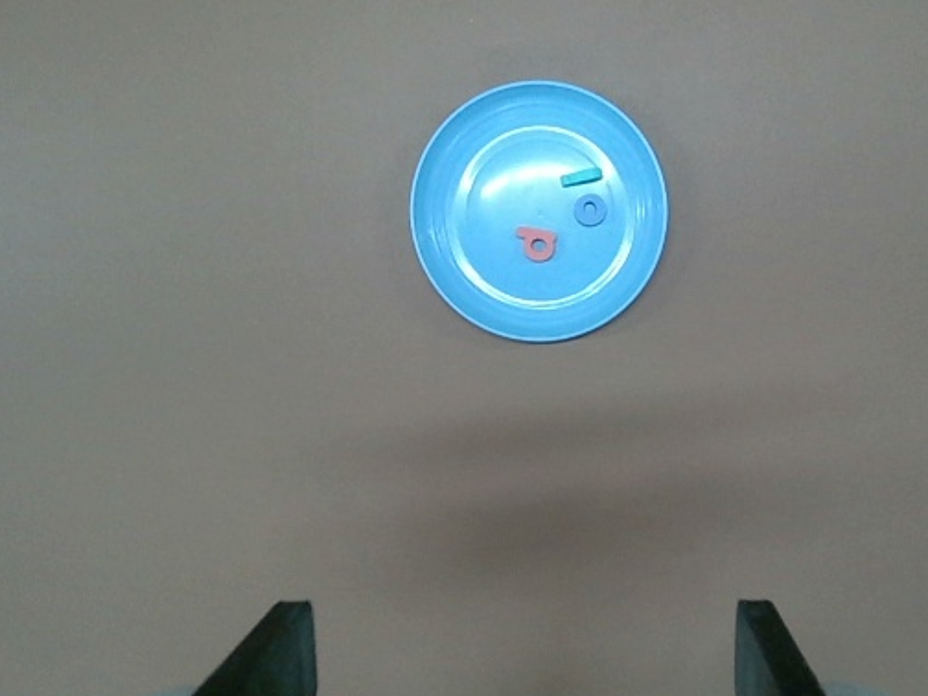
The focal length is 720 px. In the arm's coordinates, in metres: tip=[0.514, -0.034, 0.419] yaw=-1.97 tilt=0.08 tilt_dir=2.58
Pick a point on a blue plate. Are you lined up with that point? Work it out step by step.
Blue plate: pixel (540, 210)
Spot straight below the gripper: (566, 339)
Offset right in the image: about -0.019 m
Offset up in the image: about 0.102 m
Image right, in the arm's axes = (cos(yaw), sin(yaw)) = (cos(-1.97), sin(-1.97)) = (-0.389, -0.921)
Image up, in the arm's axes = (-sin(yaw), cos(yaw)) = (0.921, -0.389)
Move = offset right * image right + offset up * image up = -0.019 * (-0.389, -0.921) + 0.102 * (0.921, -0.389) = (0.101, -0.022) m
Target = tip + move = (0.514, -0.034) + (0.101, -0.022) = (0.615, -0.056) m
Length of the move = sqrt(0.101^2 + (-0.022)^2) = 0.103 m
Lined up (within 0.02 m)? 0.103 >= 0.02, so no
